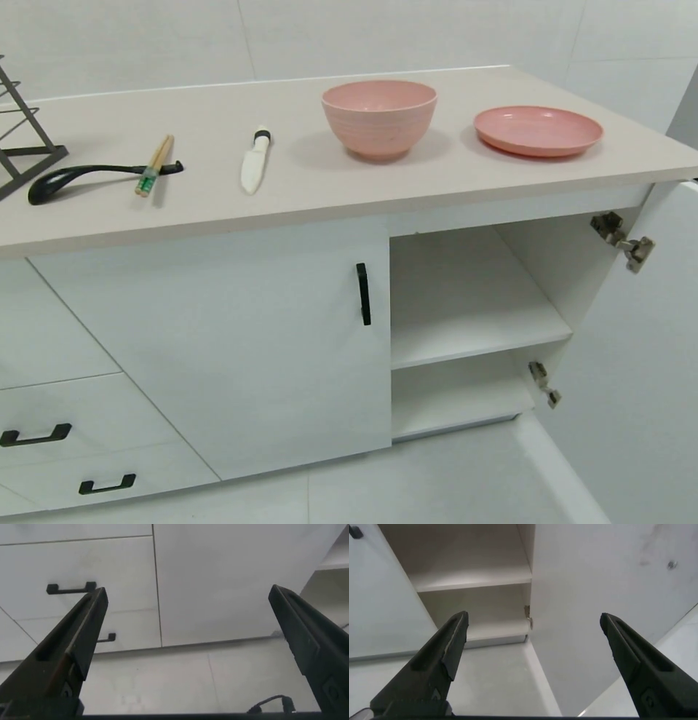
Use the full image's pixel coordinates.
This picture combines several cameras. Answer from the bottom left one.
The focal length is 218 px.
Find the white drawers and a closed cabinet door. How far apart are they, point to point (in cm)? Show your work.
White drawers: pixel (61, 560), depth ≈ 43.7 cm
Closed cabinet door: pixel (228, 554), depth ≈ 47.4 cm
Difference in the image plane ≈ 34.6 cm
Depth difference = 47.4 − 43.7 = 3.7 cm
Distance = √(difference in the image plane² + depth difference²) = √(34.6² + 3.7²) = 34.8 cm
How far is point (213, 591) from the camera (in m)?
0.561
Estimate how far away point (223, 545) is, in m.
0.453
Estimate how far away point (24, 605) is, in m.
0.525
